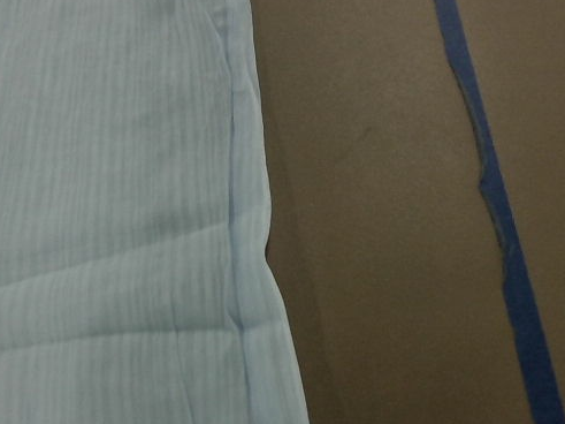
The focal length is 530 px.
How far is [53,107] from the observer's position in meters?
0.260

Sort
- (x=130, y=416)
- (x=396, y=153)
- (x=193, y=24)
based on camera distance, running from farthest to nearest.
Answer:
(x=193, y=24) > (x=396, y=153) > (x=130, y=416)

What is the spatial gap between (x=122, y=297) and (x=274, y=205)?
2.76 inches

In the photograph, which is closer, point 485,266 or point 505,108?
point 485,266

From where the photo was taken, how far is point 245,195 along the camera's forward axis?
8.61 inches

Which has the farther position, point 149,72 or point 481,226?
point 149,72

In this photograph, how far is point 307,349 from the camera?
0.189 metres

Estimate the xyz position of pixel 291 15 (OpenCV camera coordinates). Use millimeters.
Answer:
(4, -96, 262)

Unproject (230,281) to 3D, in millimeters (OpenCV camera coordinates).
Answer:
(-20, 27, 202)

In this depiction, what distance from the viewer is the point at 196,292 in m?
0.203

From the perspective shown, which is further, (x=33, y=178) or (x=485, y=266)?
(x=33, y=178)

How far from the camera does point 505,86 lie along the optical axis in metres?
0.224

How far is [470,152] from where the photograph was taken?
0.699ft

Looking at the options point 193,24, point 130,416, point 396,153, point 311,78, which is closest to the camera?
point 130,416

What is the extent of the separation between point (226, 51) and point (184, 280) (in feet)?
0.381

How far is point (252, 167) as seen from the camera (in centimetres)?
22.4

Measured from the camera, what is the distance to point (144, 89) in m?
0.255

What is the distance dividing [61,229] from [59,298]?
0.103 ft

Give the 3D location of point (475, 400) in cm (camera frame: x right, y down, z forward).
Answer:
(6.3, 6.1, 17.3)

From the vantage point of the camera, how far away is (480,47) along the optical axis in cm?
23.5

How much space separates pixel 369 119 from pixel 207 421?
136 mm

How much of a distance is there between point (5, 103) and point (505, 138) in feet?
0.771

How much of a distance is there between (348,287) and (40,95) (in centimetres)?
18.1
